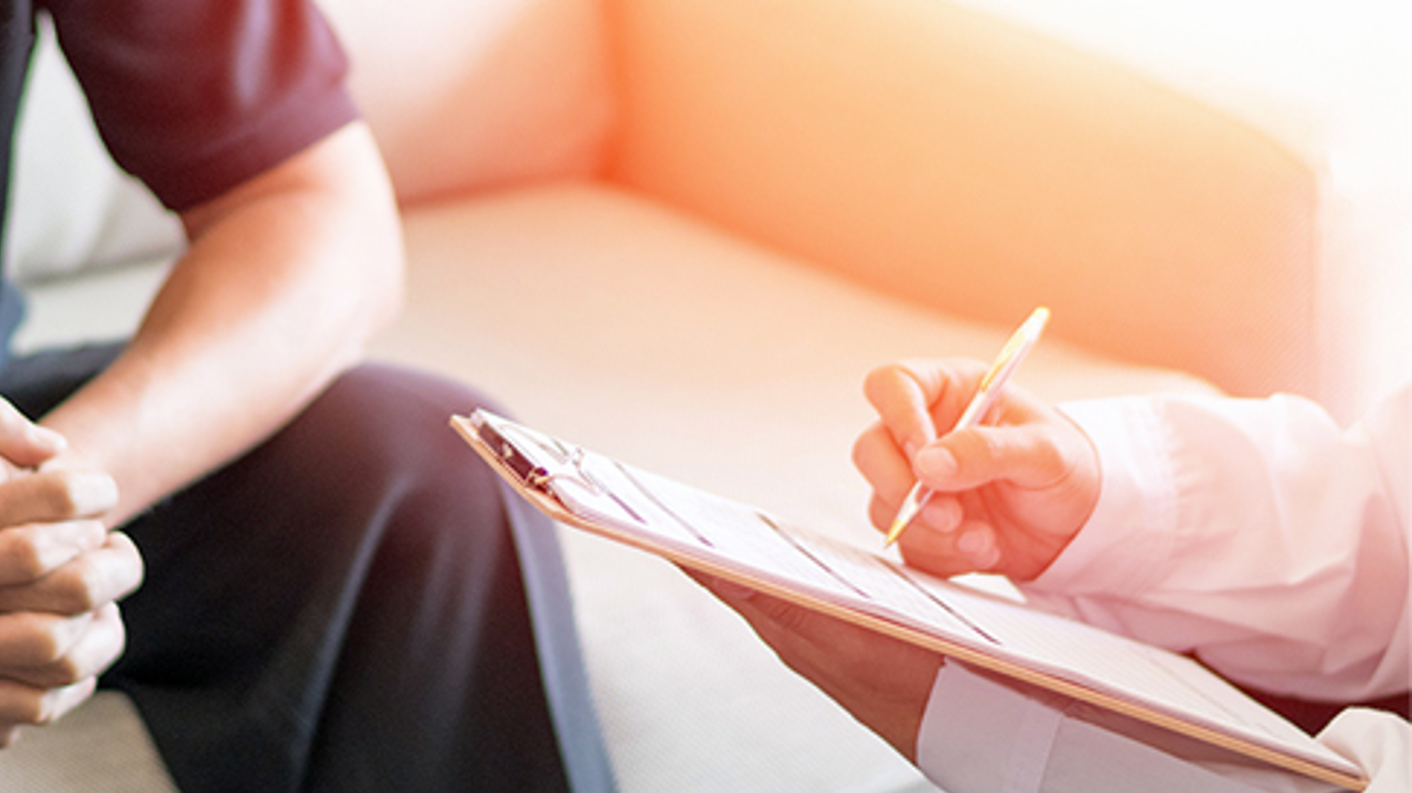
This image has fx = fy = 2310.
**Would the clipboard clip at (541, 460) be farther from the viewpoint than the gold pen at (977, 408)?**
nope

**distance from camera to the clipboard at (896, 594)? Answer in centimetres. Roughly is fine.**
approx. 75 centimetres

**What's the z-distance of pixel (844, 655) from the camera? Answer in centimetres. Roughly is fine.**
approx. 86 centimetres

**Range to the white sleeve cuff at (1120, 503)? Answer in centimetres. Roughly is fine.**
approx. 88 centimetres

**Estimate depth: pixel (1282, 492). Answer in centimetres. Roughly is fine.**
approx. 89 centimetres

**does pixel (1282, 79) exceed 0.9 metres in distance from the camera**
yep

